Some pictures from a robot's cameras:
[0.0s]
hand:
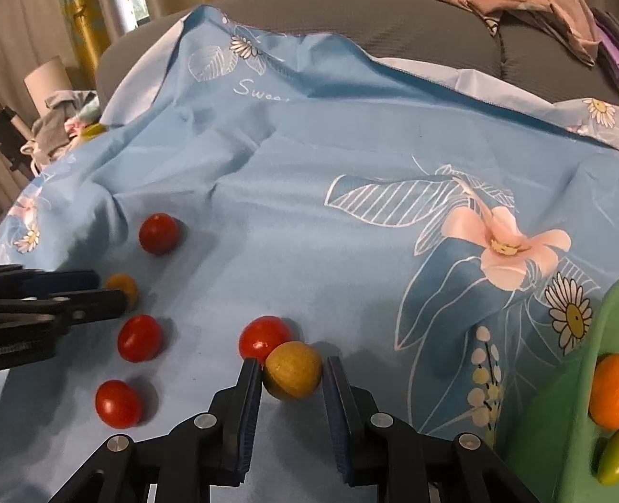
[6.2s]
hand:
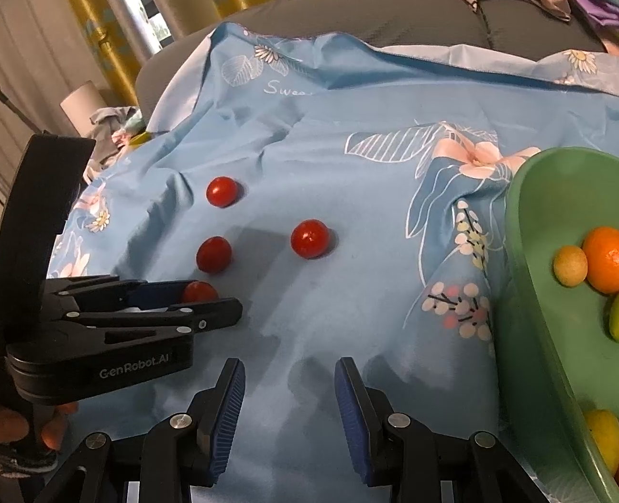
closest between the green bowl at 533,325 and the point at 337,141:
the green bowl at 533,325
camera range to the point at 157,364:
10 cm
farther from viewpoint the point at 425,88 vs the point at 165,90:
the point at 165,90
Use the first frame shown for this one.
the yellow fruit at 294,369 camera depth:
11 cm
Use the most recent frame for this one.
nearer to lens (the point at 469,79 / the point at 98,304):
the point at 98,304
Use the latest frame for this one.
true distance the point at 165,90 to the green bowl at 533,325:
72 cm
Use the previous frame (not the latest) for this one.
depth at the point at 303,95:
40 cm
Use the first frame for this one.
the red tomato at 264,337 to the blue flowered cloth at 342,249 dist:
8 cm
